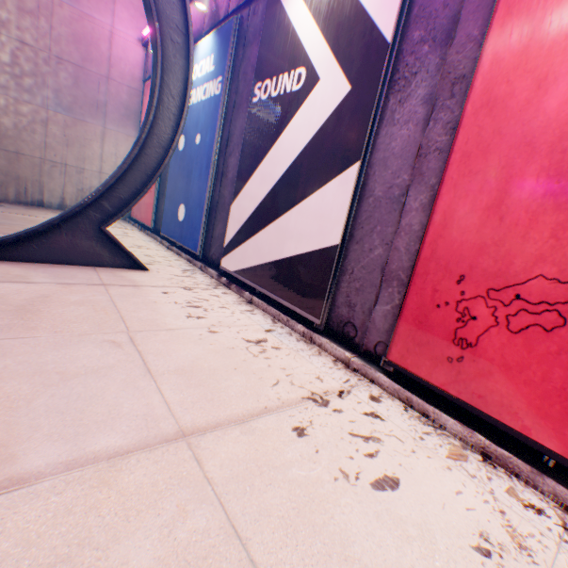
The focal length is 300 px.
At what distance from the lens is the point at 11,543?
111 cm

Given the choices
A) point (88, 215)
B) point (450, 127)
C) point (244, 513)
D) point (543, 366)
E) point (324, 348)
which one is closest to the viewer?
point (244, 513)

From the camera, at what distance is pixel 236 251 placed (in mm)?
5043

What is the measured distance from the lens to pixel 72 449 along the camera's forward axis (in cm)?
153

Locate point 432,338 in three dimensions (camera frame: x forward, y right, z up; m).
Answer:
(2.49, 1.24, -0.46)

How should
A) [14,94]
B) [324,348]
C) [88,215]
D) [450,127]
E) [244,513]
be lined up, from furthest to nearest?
[14,94], [88,215], [324,348], [450,127], [244,513]

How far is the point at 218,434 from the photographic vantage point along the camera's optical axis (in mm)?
1837

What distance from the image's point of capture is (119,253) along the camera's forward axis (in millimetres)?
4892

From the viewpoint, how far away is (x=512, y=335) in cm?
206

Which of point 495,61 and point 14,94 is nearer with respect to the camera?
point 495,61

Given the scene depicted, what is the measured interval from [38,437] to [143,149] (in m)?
4.31

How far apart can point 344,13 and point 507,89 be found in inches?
88.8

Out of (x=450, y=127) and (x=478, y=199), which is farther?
(x=450, y=127)

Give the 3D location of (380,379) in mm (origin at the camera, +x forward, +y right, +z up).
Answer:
(2860, 921, -910)

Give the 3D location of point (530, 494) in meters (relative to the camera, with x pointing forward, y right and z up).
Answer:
(1.89, 1.58, -1.35)

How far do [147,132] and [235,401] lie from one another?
4285 millimetres

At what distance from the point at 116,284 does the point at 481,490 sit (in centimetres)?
441

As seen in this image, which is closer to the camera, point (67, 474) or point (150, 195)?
point (67, 474)

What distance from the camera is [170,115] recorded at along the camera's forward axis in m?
4.76

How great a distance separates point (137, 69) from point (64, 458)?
1278cm

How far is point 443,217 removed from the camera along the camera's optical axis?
8.08ft

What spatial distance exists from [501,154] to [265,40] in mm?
4139

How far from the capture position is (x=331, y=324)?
355cm
